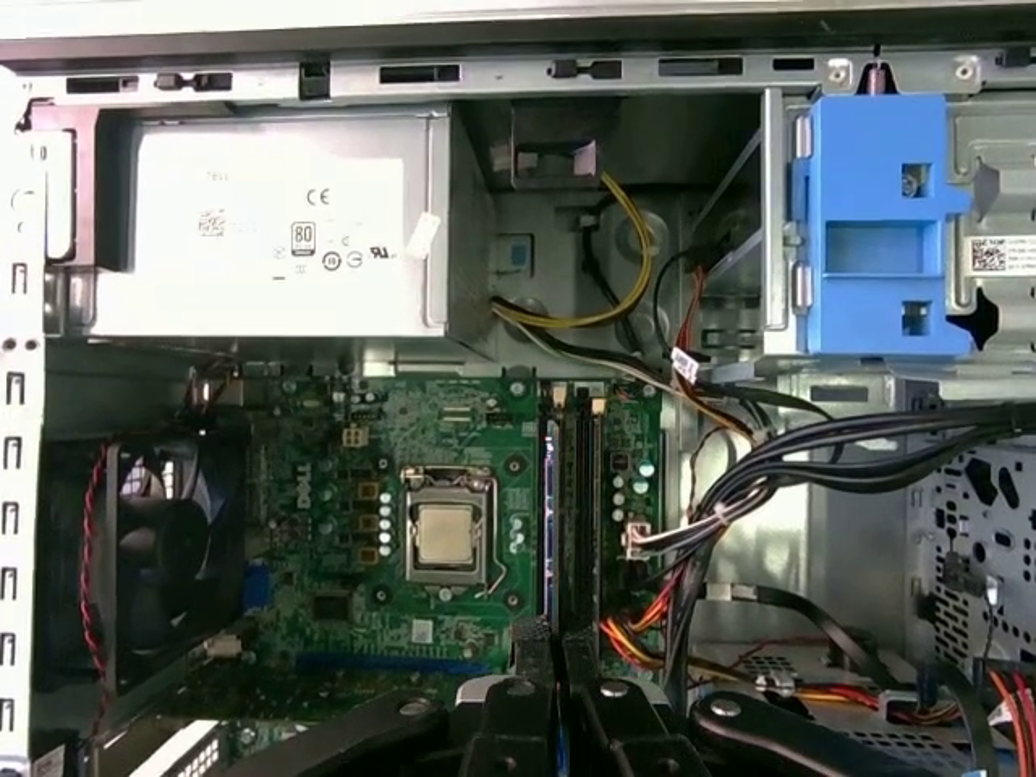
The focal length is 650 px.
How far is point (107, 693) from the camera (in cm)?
22.8
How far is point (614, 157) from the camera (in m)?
0.298
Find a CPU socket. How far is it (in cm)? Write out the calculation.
Pixel: (450, 501)
Edges: (449, 467), (449, 585)
Apparent span = 585 - 467 = 118 px
Real span ~ 6.5 cm
Distance from the camera = focal length * real span / apparent span = 650 * 6.5 / 118 = 35.8 cm
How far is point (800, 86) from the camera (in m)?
0.204
